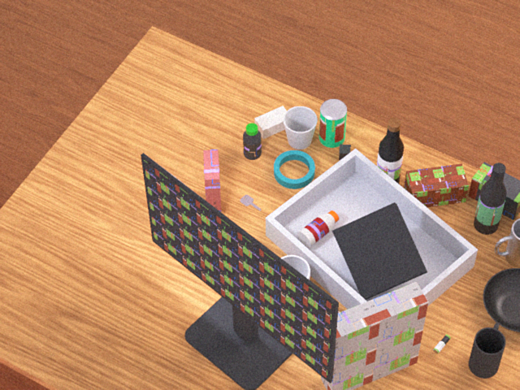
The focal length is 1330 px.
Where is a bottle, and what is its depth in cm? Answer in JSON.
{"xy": [252, 142], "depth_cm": 327.6}
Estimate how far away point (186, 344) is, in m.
3.038
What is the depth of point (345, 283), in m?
3.041
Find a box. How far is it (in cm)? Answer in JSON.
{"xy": [212, 178], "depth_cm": 309.2}
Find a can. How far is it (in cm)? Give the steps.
Pixel: (332, 123)
Edges: (319, 123), (345, 123)
Apparent span = 345 - 319 = 26 px
Physical span ≈ 6.4 cm
Distance from the camera = focal length * physical span / apparent span = 1330 * 6.4 / 26 = 327.4 cm
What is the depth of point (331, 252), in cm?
317.4
